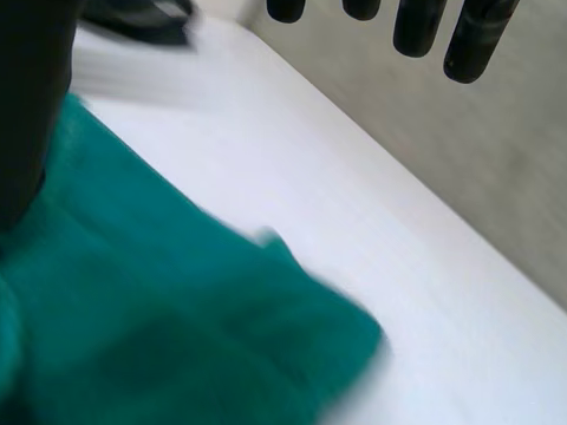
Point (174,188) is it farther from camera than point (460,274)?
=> No.
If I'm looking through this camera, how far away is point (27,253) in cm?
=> 24.2
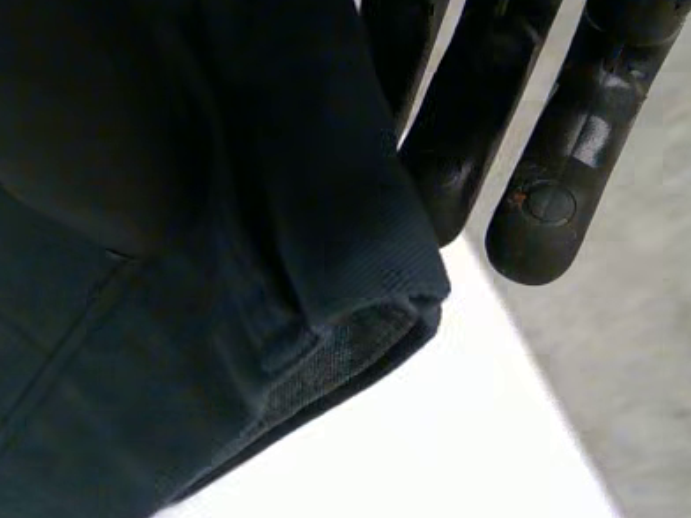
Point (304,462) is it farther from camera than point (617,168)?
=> No.
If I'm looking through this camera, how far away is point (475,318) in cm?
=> 77.3
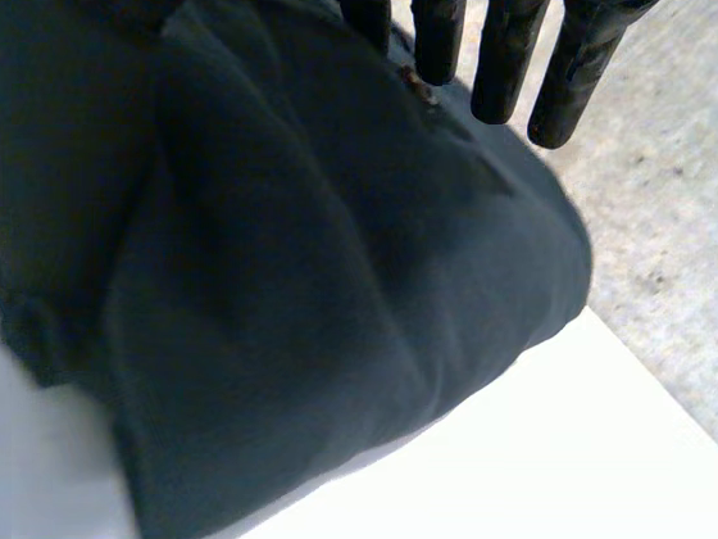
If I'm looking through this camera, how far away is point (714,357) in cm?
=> 54.9
